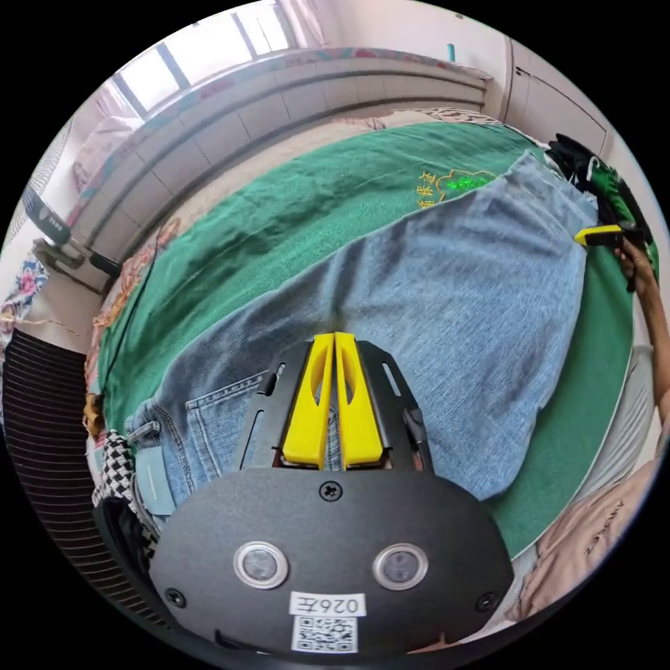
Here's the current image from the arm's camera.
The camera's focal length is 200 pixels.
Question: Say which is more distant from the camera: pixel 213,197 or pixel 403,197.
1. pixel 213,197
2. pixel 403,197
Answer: 1. pixel 213,197

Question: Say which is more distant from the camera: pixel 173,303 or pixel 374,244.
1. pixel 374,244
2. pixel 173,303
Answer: 2. pixel 173,303

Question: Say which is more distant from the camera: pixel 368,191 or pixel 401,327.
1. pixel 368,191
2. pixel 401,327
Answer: 1. pixel 368,191

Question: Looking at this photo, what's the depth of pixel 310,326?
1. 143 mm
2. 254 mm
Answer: 2. 254 mm

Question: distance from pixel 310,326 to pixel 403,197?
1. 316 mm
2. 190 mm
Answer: 1. 316 mm

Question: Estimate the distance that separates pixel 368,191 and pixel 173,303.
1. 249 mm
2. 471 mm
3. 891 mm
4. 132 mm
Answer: 2. 471 mm

